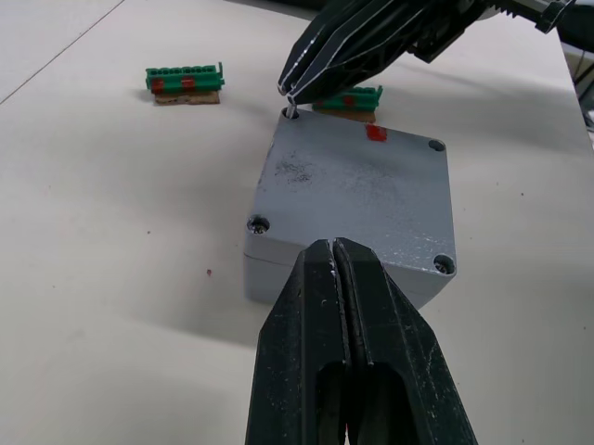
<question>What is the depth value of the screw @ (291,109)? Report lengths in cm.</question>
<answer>That's 14.3 cm.</answer>
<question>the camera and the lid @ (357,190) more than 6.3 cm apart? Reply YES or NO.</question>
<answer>YES</answer>
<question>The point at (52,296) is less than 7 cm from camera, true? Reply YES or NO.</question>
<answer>NO</answer>
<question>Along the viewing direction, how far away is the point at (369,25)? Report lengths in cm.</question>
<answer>About 12.8 cm.</answer>
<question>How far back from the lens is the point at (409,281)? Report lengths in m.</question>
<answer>The camera is 0.123 m from the point at (409,281).</answer>
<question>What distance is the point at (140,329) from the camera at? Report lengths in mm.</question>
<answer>Roughly 136 mm from the viewpoint.</answer>
